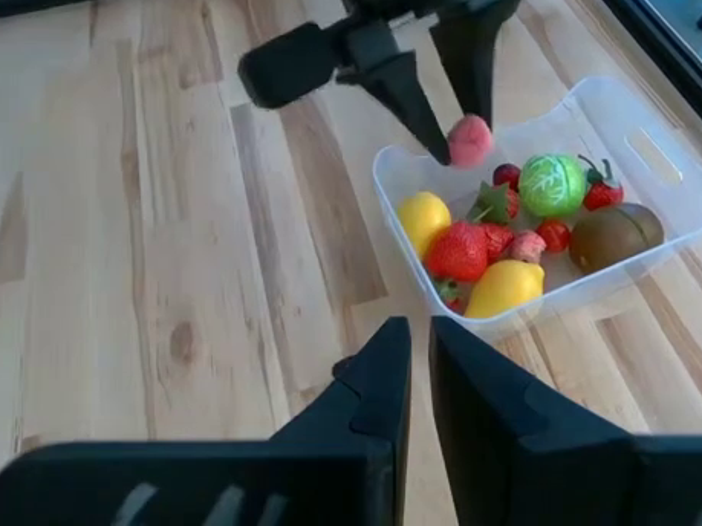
Toward the green round produce: must the lemon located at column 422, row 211 shift left or right in the frame? Return JSON.
Answer: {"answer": "right"}
Hey, quick question: would the green round produce be too wide for the gripper if the fingers open to 2 cm? Return JSON.
Answer: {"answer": true}
Is a gripper opening of 2 cm wide enough to fit around the strawberry located at column 456, row 260? Return JSON.
Answer: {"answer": false}
On screen, is the strawberry located at column 456, row 260 positioned down or up compared with the green round produce? Return JSON.
Answer: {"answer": "down"}
